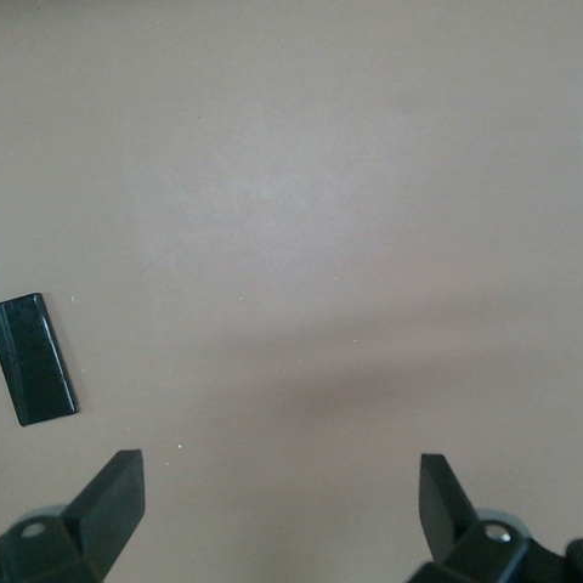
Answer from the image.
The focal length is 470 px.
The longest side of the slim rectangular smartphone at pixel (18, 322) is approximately 155mm.
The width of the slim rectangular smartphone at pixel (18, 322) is 77mm.
